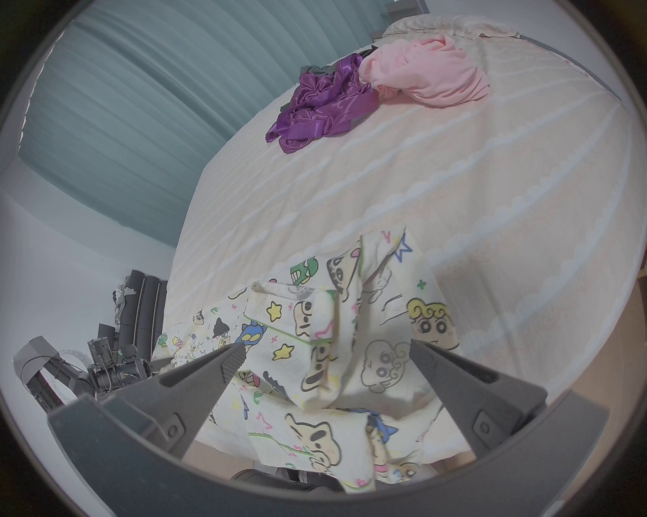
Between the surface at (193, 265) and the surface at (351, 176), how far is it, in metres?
They're about 0.465 m apart.

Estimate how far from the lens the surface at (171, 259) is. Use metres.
Around 1.734 m.

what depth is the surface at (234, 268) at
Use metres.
0.291 m from the camera.

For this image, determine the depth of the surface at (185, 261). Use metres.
About 0.476 m.

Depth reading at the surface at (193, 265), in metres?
Somewhere near 0.420 m.

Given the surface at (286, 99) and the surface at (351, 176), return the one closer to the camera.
the surface at (351, 176)

